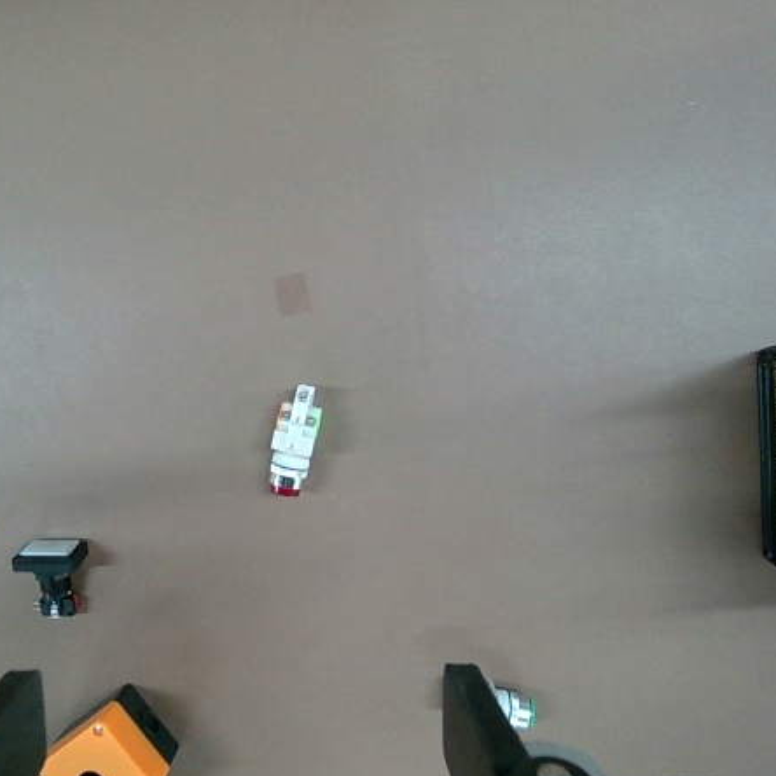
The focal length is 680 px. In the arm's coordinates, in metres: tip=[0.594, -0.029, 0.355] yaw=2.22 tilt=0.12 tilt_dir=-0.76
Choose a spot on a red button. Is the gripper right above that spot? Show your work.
Red button: at (294, 446)
Where the gripper would land: (332, 456)
Offset right in the picture ≈ -0.026 m
Offset up in the picture ≈ 0.012 m
Picture right, in the arm's axes = (cos(yaw), sin(yaw)) = (cos(2.22), sin(2.22)) = (-0.605, 0.797)
Picture up, in the arm's axes = (-sin(yaw), cos(yaw)) = (-0.797, -0.605)
Move = offset right × picture right + offset up × picture up = -0.026 × (-0.605, 0.797) + 0.012 × (-0.797, -0.605) = (0.006, -0.028) m
Target = tip + move = (0.594, -0.029) + (0.006, -0.028) = (0.600, -0.057) m
Length of the move = √(0.006² + (-0.028)²) = 0.029 m
Lined up (within 0.02 m)? 0.029 ≥ 0.02, so no
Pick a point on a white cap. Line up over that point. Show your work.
White cap: at (53, 567)
Where the gripper would land: (332, 456)
Offset right in the picture ≈ -0.216 m
Offset up in the picture ≈ -0.081 m
Picture right, in the arm's axes = (cos(yaw), sin(yaw)) = (cos(2.22), sin(2.22)) = (-0.605, 0.797)
Picture up, in the arm's axes = (-sin(yaw), cos(yaw)) = (-0.797, -0.605)
Move = offset right × picture right + offset up × picture up = -0.216 × (-0.605, 0.797) + (-0.081) × (-0.797, -0.605) = (0.195, -0.123) m
Target = tip + move = (0.594, -0.029) + (0.195, -0.123) = (0.789, -0.152) m
Length of the move = √(0.195² + (-0.123)²) = 0.231 m
Lined up before moving (within 0.02 m)? 0.231 ≥ 0.02, so no
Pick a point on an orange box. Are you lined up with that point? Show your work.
Orange box: at (97, 769)
Where the gripper would land: (332, 456)
Offset right in the picture ≈ -0.177 m
Offset up in the picture ≈ -0.228 m
Picture right, in the arm's axes = (cos(yaw), sin(yaw)) = (cos(2.22), sin(2.22)) = (-0.605, 0.797)
Picture up, in the arm's axes = (-sin(yaw), cos(yaw)) = (-0.797, -0.605)
Move = offset right × picture right + offset up × picture up = -0.177 × (-0.605, 0.797) + (-0.228) × (-0.797, -0.605) = (0.289, -0.003) m
Target = tip + move = (0.594, -0.029) + (0.289, -0.003) = (0.883, -0.032) m
Length of the move = √(0.289² + (-0.003)²) = 0.289 m
Lined up (within 0.02 m)? 0.289 ≥ 0.02, so no
